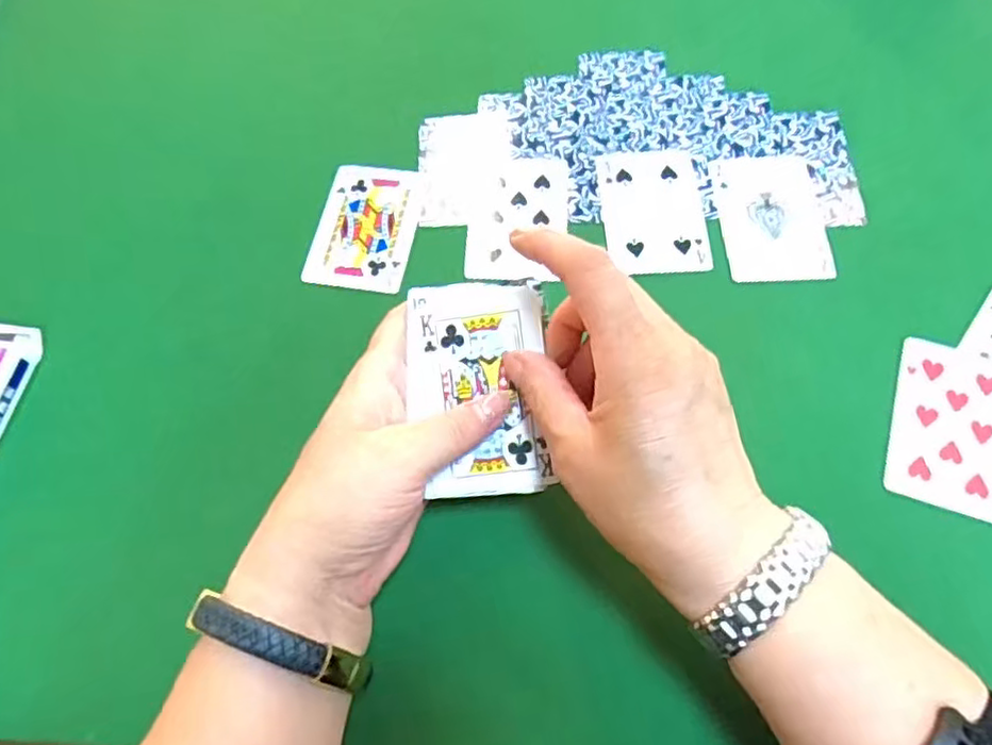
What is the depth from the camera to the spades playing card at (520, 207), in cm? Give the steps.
Edges: (517, 158), (516, 280)
True span across the line of sight ≈ 7.2 cm
Span in the image = sqrt((517 - 516)^2 + (280 - 158)^2) = 122 px
Focal length ≈ 720 px
Distance from the camera = focal length * true span / span in the image = 720 * 7.2 / 122 = 42.5 cm
